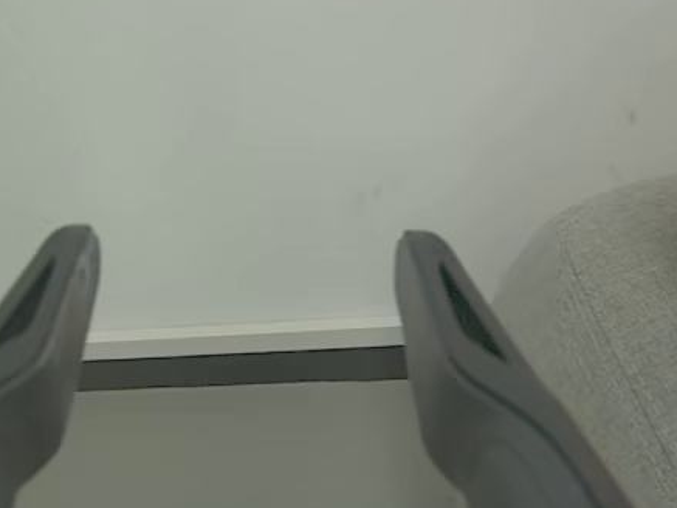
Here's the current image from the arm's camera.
**Question:** Can you tell how far the spot at pixel 651,93 is from the camera? I need it in m. No need to be exact.
**Answer:** around 0.59 m

**Question:** Along the viewing direction, how far away is the spot at pixel 340,11? I need it in m. No need to be exact.
**Answer:** around 0.55 m

**Question:** I want the one farther from the camera, the spot at pixel 569,181 or the spot at pixel 6,439.
**Answer:** the spot at pixel 569,181

**Question:** Farther one, the spot at pixel 298,151 or the spot at pixel 544,308?
**Answer:** the spot at pixel 298,151

**Question:** Next, the distance between the spot at pixel 544,308 and the spot at pixel 298,151. I need it in m. No need to be exact.
**Answer:** around 0.31 m

**Question:** Find the distance between the spot at pixel 649,242 and the camera. I need it in m. No need to be exact.
**Answer:** around 0.33 m

**Question:** Quick check: how far is the spot at pixel 649,242 from the spot at pixel 651,93? I need it in m. No need to be exact.
**Answer:** around 0.30 m

**Question:** How much distance lies between the spot at pixel 340,11 and the spot at pixel 569,181, point to point? I need it in m. No need to be exact.
**Answer:** around 0.24 m

